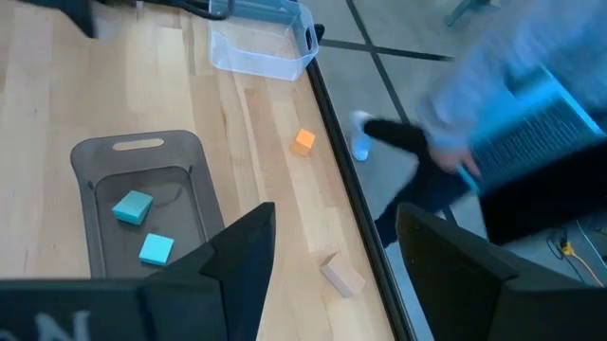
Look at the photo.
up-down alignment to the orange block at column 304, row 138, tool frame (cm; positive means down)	+8.3
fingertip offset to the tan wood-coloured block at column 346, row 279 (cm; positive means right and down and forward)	+5.2, +25.6, +26.8
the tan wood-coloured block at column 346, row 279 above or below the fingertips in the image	below
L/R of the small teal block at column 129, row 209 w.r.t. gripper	left
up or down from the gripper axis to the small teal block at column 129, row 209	down
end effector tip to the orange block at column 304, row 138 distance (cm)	43.1
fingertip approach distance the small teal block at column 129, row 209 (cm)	23.3
